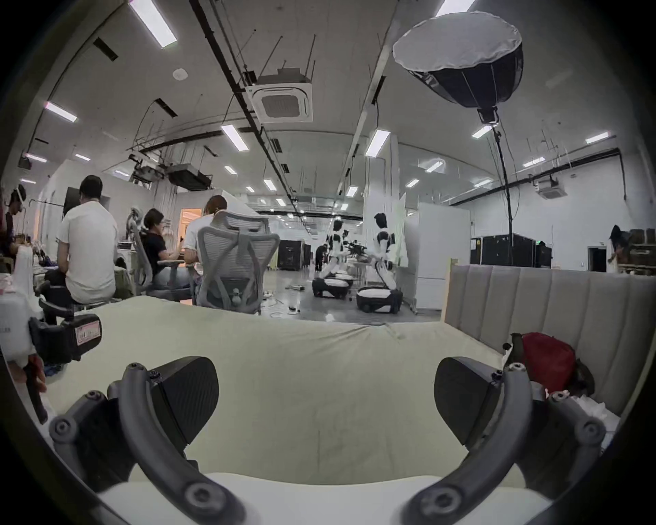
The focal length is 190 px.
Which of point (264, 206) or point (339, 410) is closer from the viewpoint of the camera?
point (339, 410)

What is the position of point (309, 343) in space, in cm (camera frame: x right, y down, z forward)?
(-7.3, 31.2, 70.9)

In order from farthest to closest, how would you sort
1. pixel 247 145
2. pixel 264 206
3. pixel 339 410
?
pixel 264 206 > pixel 247 145 > pixel 339 410

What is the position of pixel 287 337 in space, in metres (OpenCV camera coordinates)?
(-0.167, 0.306, 0.742)

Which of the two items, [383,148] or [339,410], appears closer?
[339,410]

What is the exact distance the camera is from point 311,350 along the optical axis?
653mm

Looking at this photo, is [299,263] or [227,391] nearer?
[227,391]

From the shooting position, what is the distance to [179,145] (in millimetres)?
4894

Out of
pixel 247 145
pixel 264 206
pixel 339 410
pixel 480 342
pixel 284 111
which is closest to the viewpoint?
pixel 339 410

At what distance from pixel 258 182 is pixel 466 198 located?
8574 millimetres

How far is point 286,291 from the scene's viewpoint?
398.0cm

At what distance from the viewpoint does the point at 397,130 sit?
4.97 meters

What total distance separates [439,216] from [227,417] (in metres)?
3.33

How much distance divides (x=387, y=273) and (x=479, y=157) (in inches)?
261.48

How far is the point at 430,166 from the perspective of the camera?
604.6 centimetres

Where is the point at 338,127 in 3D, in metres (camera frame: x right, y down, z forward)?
(0.323, -4.265, 5.198)

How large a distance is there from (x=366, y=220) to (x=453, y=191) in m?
4.14

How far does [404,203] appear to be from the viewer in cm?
336.5

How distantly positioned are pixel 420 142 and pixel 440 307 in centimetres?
561.7

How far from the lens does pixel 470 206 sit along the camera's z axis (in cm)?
639.3

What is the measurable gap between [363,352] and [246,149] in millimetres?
5128

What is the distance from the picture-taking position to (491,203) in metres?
5.22

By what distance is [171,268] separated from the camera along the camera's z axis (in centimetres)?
121.5
